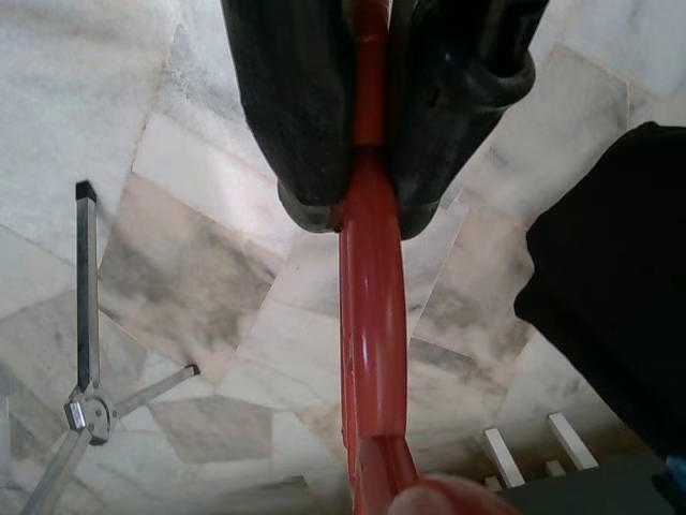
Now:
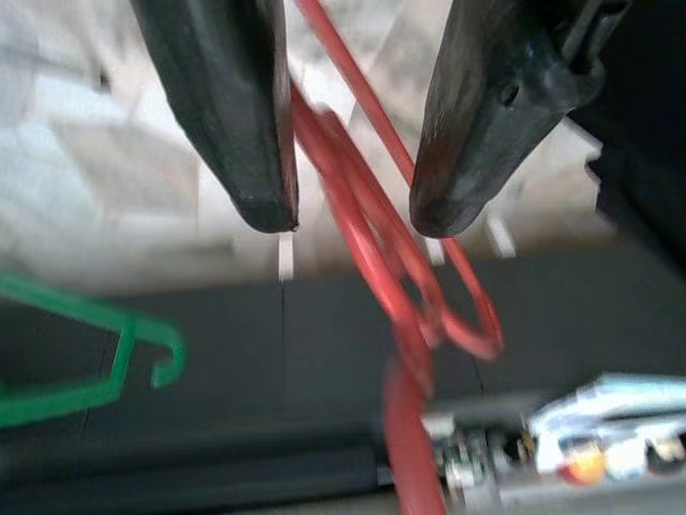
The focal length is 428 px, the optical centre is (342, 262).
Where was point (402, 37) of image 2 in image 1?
[441, 295]
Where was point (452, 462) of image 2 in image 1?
out of view
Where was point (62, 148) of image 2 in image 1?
[155, 422]
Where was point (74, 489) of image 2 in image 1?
out of view
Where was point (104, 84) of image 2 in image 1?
[196, 370]
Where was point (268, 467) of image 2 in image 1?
out of view
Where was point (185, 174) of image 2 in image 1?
[261, 423]
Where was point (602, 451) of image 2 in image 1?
out of view
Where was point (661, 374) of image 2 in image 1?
out of view
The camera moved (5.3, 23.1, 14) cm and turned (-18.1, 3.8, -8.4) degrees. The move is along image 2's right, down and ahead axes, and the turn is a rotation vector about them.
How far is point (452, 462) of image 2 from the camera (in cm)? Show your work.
Same point in image 1: out of view, so can't triangulate
Depth by eye: about 98.8 cm
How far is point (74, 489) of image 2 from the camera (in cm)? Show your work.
Same point in image 1: out of view, so can't triangulate
Depth by eye: about 85.6 cm
